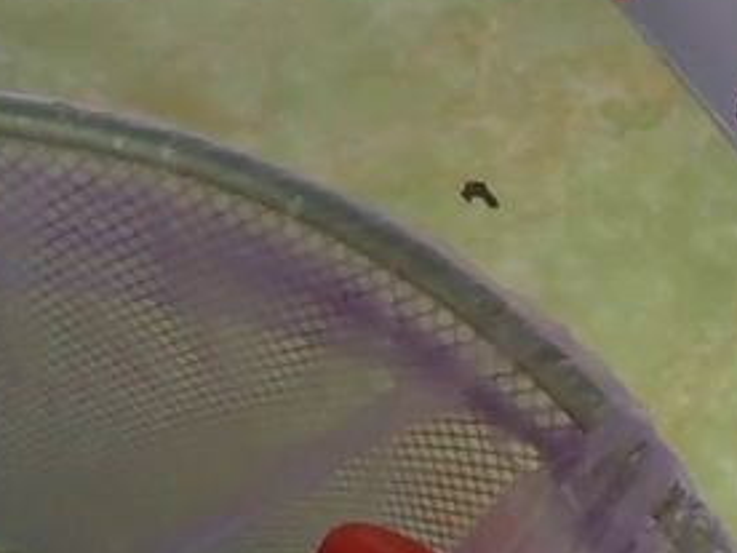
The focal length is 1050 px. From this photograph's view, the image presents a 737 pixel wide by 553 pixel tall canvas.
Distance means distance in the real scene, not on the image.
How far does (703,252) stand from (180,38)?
31.5cm

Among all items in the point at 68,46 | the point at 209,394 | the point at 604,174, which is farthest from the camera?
the point at 604,174

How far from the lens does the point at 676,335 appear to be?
0.550m

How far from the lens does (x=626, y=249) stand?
0.572 metres

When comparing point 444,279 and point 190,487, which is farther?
point 190,487

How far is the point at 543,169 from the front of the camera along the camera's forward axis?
0.588 metres

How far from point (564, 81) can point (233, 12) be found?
20.2cm

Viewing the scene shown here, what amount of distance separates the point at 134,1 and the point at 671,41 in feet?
1.275

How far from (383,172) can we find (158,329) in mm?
364

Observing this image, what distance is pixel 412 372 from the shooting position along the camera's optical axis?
0.194 meters

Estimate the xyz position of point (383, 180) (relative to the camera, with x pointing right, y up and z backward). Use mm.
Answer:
(9, 51, -554)

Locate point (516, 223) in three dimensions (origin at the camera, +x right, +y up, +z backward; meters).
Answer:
(0.081, 0.029, -0.562)

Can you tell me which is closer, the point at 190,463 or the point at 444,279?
the point at 444,279

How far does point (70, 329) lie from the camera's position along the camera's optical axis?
0.656ft

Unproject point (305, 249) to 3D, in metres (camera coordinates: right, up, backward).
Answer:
(-0.011, 0.005, -0.187)

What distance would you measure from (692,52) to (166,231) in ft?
2.052

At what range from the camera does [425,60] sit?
610 mm

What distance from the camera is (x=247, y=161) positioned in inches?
7.22

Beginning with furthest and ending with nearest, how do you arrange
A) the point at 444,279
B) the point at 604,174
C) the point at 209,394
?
the point at 604,174
the point at 209,394
the point at 444,279

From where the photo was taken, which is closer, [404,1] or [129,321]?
[129,321]

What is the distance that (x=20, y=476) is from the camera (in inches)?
8.53

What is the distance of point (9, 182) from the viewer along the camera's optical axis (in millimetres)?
182

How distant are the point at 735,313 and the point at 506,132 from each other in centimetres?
16.5
